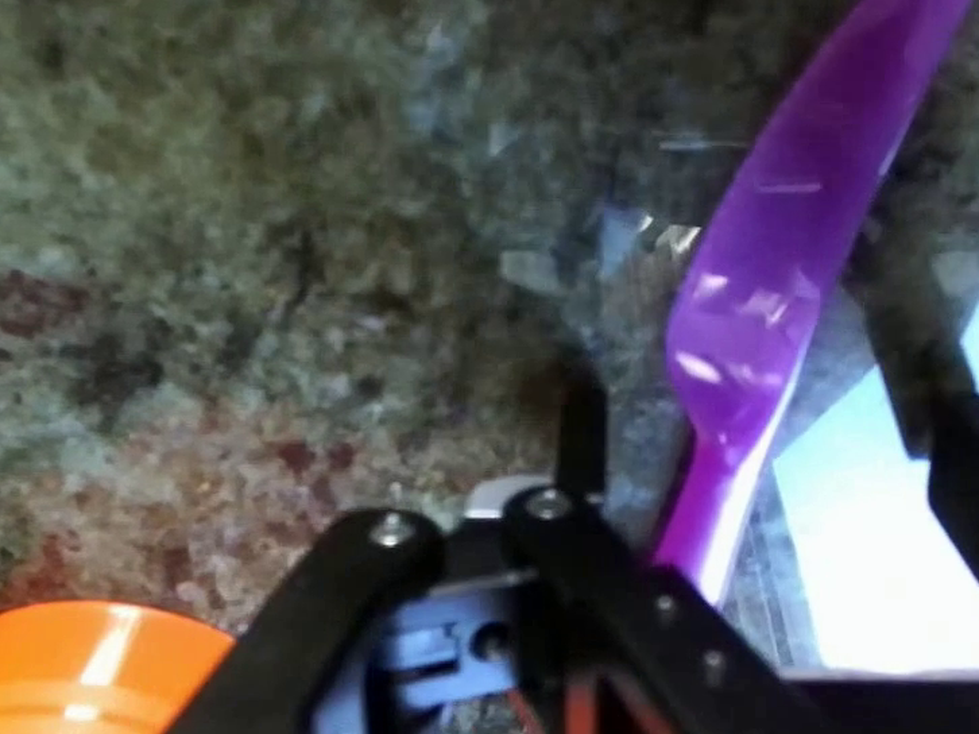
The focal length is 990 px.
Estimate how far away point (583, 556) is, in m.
0.108
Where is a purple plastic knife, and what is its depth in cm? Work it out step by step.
Location: (786, 235)
Endpoints: (708, 223), (839, 277)
Span in pixels = √((839 − 708)² + (277 − 223)²) = 142 px
Physical span ≈ 2.1 cm
Distance = focal length × physical span ÷ span in pixels = 990 × 2.1 ÷ 142 = 14.6 cm
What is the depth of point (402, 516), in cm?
11.7
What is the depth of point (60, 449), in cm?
16.9
